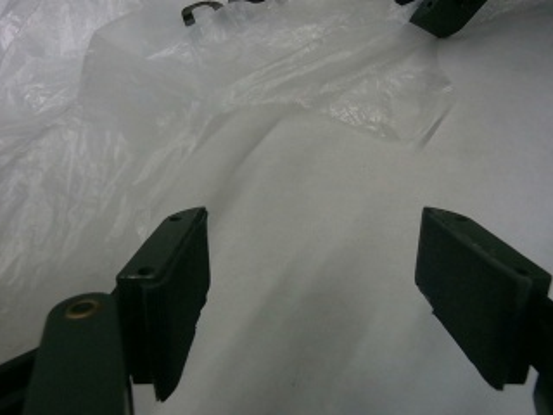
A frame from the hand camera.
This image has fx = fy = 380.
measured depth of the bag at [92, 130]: 18.4cm.
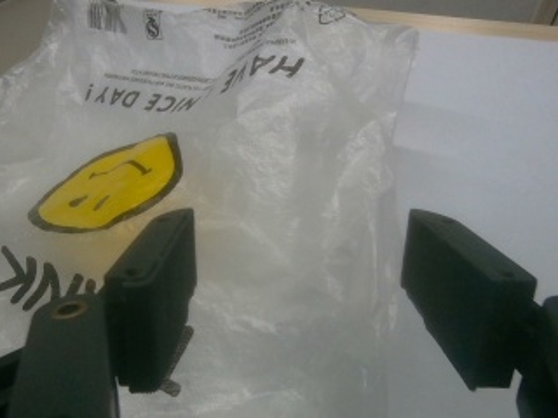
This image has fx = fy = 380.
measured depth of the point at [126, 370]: 7.0cm.
